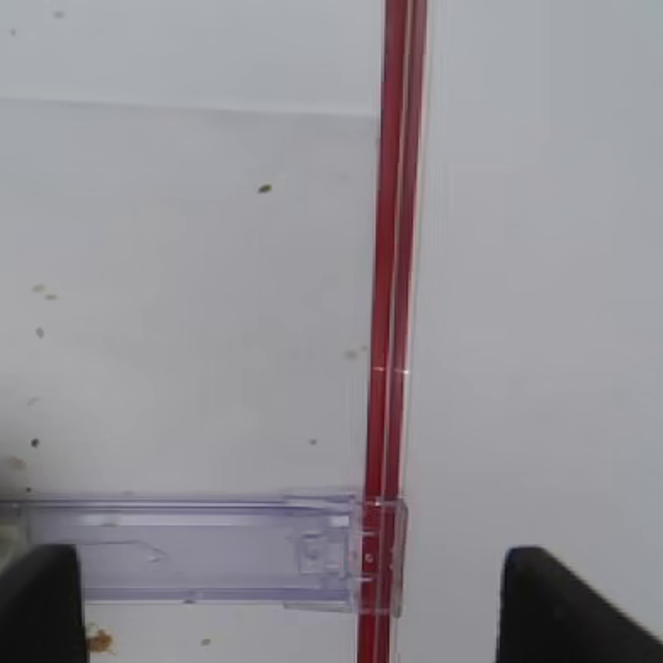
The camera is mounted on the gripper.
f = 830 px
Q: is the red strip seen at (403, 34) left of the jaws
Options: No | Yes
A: No
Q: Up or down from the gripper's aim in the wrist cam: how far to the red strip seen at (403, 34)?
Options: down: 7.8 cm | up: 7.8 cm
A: up: 7.8 cm
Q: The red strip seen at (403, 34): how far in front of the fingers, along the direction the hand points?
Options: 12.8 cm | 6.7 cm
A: 12.8 cm
